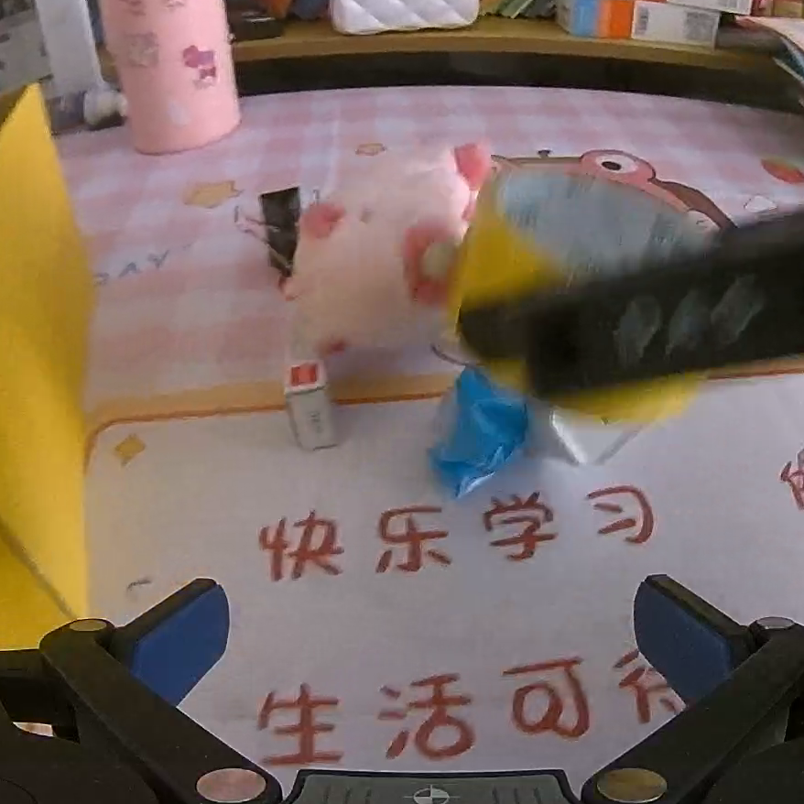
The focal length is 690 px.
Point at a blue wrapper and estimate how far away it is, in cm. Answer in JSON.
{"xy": [485, 418], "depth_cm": 21.9}
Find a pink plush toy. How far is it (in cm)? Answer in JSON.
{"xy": [378, 249], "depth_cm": 22.0}
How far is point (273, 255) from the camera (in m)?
0.330
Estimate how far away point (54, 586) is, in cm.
17.7
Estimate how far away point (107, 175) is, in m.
0.424
